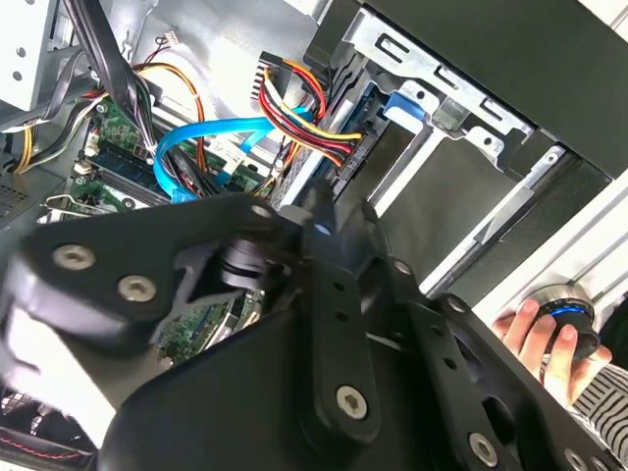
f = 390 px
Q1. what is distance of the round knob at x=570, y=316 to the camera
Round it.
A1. I'd say 38 cm.

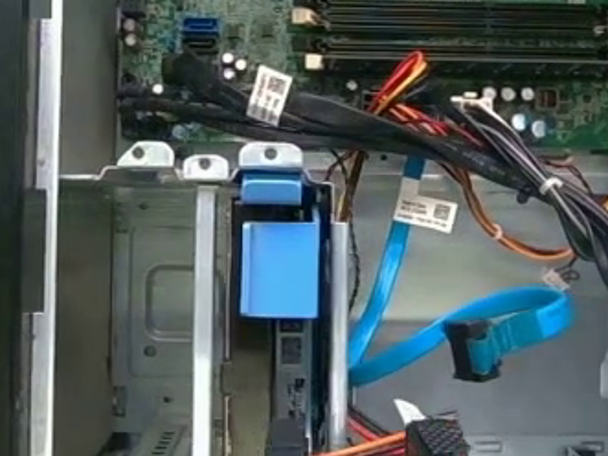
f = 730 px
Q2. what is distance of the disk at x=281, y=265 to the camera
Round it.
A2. I'd say 20 cm.

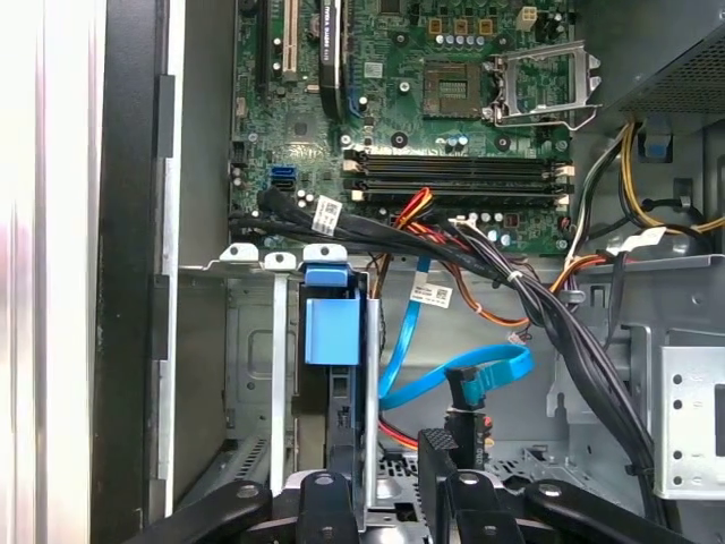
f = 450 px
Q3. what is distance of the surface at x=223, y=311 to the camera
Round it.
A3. I'd say 32 cm.

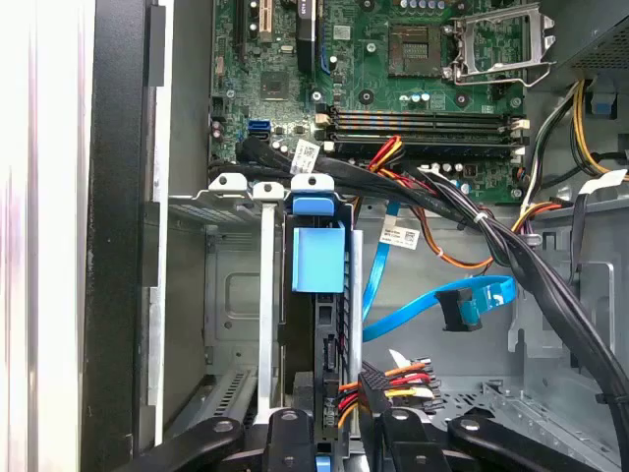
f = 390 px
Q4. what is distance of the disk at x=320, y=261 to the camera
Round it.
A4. I'd say 16 cm.

